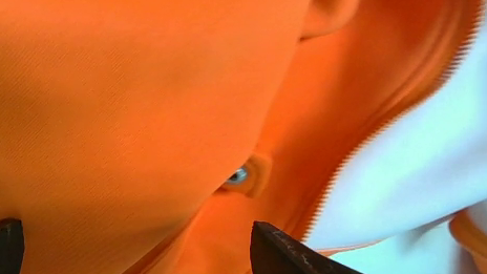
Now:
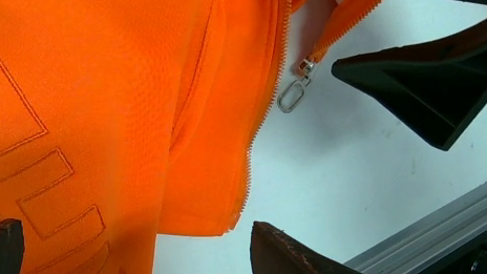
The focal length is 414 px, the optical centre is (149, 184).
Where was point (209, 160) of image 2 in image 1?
out of view
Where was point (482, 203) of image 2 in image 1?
out of view
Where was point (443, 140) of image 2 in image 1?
out of view
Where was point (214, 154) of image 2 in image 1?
out of view
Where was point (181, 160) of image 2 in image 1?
out of view
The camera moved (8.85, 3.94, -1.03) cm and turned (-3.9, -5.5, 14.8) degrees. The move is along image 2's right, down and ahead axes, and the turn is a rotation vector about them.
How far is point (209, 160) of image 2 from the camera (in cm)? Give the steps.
Match in image 1: out of view, so can't triangulate
Estimated depth ≈ 27.6 cm
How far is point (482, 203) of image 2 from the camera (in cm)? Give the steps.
Match in image 1: out of view, so can't triangulate
Estimated depth ≈ 44.4 cm
